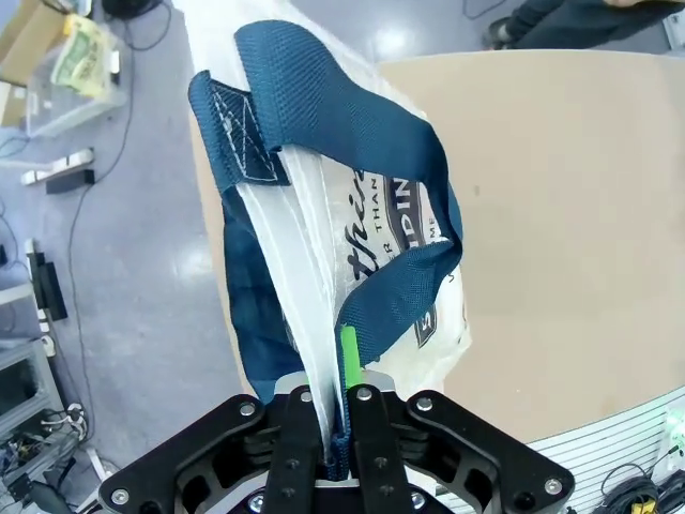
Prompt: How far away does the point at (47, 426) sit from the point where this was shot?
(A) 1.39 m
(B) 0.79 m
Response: (A)

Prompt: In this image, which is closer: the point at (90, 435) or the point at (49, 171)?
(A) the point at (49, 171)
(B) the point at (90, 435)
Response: (A)

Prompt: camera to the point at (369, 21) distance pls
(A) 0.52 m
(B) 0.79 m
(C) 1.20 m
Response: (C)

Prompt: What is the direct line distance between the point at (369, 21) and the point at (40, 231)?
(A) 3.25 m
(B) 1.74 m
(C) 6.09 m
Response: (B)

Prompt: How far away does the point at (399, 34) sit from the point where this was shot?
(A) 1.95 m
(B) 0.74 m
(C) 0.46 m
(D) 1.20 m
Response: (D)

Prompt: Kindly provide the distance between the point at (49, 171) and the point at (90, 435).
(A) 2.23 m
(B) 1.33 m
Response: (B)

